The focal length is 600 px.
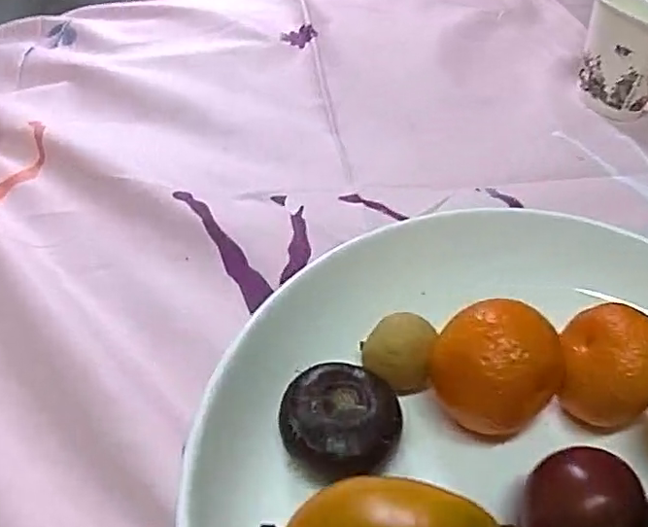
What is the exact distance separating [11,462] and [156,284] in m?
0.102

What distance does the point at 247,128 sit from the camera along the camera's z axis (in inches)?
14.14

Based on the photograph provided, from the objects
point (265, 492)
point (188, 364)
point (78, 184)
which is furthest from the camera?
point (78, 184)

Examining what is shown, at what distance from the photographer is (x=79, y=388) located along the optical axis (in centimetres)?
22.0

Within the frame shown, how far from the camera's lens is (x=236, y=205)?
0.980ft

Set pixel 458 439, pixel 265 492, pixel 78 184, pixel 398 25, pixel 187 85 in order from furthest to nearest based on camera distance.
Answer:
pixel 398 25 → pixel 187 85 → pixel 78 184 → pixel 458 439 → pixel 265 492

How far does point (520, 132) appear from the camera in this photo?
0.360 metres

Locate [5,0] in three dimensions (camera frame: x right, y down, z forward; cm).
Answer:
(-55.4, -48.4, 86.5)

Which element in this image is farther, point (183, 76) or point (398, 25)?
point (398, 25)

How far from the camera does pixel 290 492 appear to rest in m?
0.182

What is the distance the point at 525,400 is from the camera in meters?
0.180

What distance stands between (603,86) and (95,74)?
0.362 m

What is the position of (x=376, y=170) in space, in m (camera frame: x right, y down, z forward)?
(0.028, -0.052, 0.327)

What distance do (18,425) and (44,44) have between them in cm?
39.6

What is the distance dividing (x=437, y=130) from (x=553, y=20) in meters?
0.242

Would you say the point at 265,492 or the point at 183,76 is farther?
the point at 183,76

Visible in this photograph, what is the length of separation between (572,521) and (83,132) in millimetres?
345

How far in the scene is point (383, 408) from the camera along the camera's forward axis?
0.187 metres

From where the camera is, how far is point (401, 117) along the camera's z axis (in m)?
0.367

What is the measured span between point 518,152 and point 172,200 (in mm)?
201

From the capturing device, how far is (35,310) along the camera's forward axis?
249 millimetres

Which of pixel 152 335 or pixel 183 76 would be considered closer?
pixel 152 335

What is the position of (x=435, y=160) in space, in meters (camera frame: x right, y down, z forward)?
(0.062, -0.060, 0.335)
